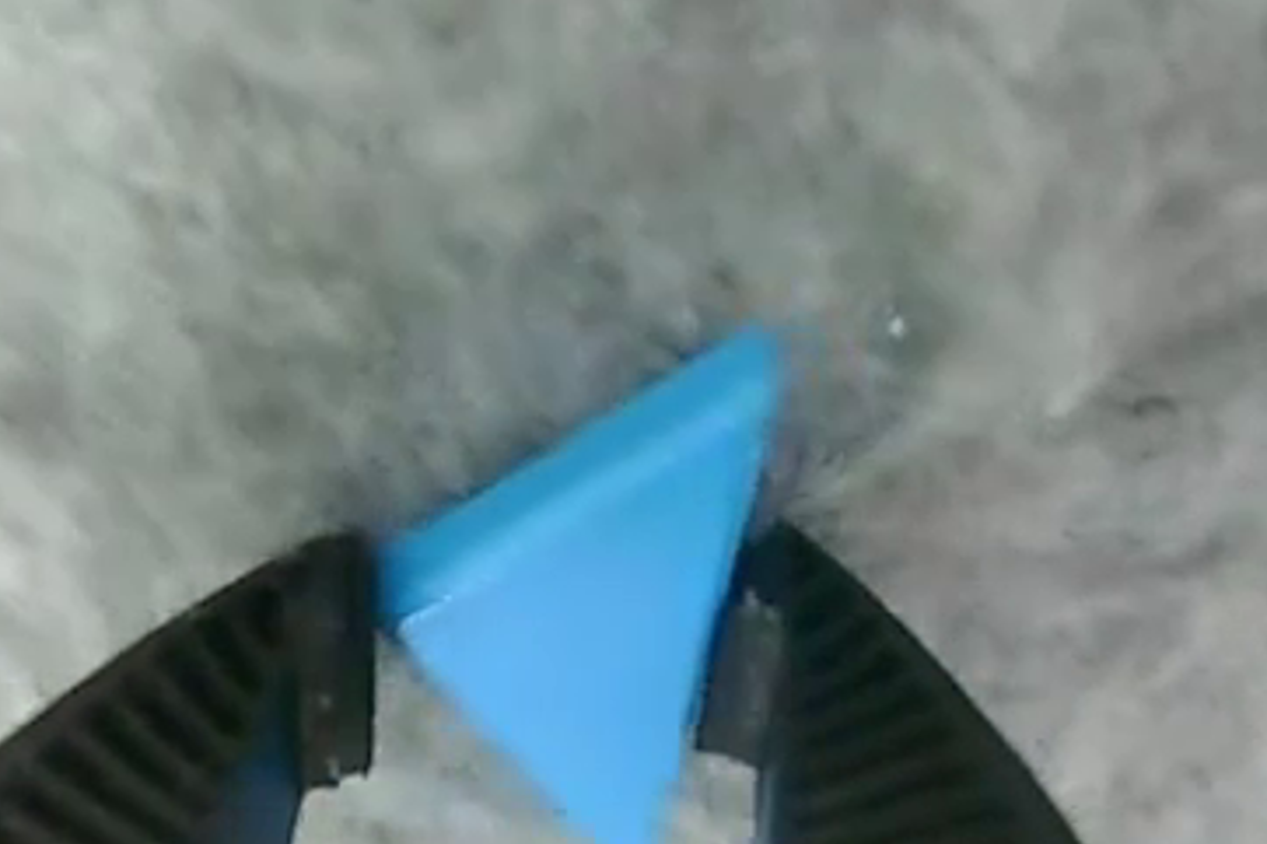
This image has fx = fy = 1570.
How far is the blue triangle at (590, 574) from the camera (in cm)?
11.1
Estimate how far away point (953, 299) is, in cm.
10.7
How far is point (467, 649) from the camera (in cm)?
11.0
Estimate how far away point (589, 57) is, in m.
0.100
